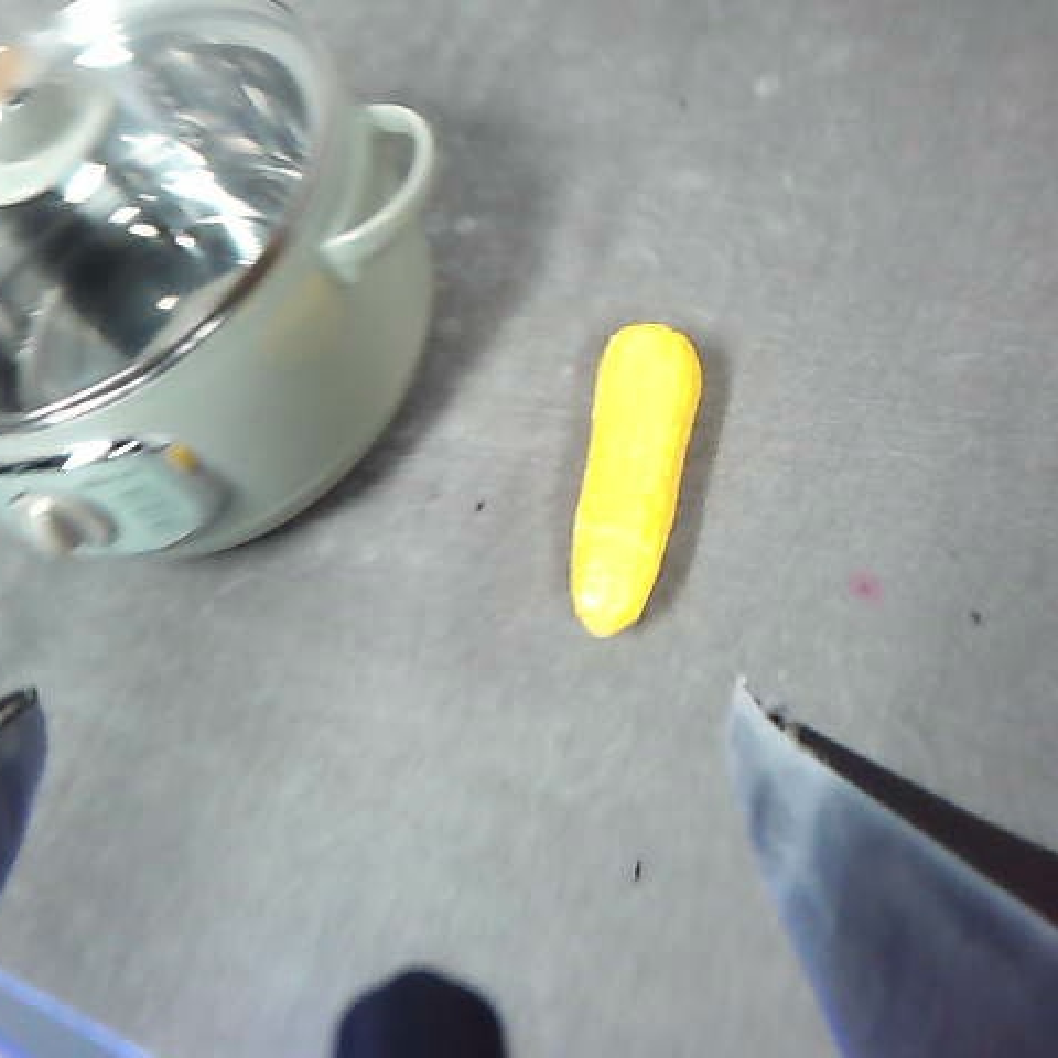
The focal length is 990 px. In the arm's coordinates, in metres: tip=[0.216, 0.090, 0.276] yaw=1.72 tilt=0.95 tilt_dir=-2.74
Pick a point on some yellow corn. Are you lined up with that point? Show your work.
Yellow corn: pixel (651, 375)
Going straight down, the gripper lands at: (658, 993)
Offset right in the picture: about 0.029 m
Offset up in the picture: about 0.221 m
Picture right, in the arm's axes = (cos(yaw), sin(yaw)) = (cos(1.72), sin(1.72)) = (-0.149, 0.989)
Picture up, in the arm's axes = (-sin(yaw), cos(yaw)) = (-0.989, -0.149)
Move = offset right * picture right + offset up * picture up = 0.029 * (-0.149, 0.989) + 0.221 * (-0.989, -0.149) = (-0.223, -0.004) m
Goal = tip + move = (0.216, 0.090) + (-0.223, -0.004) = (-0.007, 0.086) m
Length of the move = sqrt((-0.223)^2 + (-0.004)^2) = 0.223 m
Lined up (within 0.02 m)? 0.223 >= 0.02, so no
